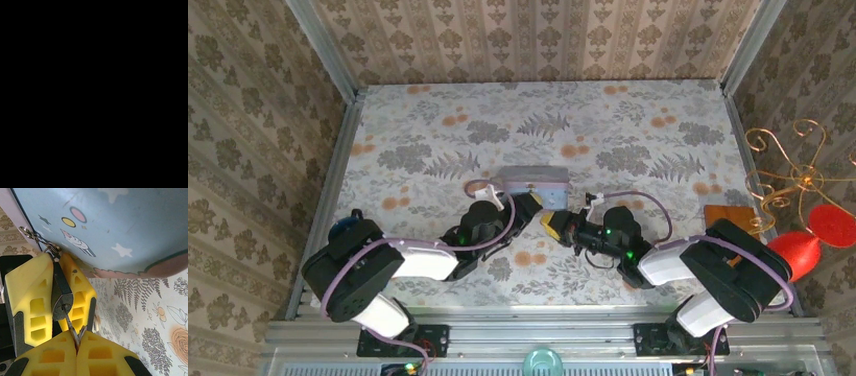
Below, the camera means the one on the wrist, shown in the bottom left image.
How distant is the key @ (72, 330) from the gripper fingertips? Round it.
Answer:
Approximately 1 centimetre
